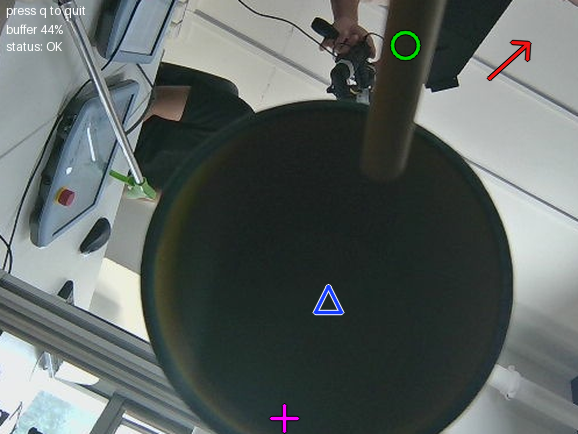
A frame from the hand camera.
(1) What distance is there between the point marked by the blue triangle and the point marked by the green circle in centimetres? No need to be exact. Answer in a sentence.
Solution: It comes to 8 centimetres.
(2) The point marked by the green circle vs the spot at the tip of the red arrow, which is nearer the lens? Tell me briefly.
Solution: Looks like the point marked by the green circle.
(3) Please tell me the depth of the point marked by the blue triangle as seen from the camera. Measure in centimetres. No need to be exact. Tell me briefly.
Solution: 15 centimetres from the camera.
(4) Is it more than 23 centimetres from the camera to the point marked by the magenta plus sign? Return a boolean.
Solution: false
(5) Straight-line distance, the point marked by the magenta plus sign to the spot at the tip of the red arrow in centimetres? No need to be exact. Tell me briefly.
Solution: Best guess: 234 centimetres.
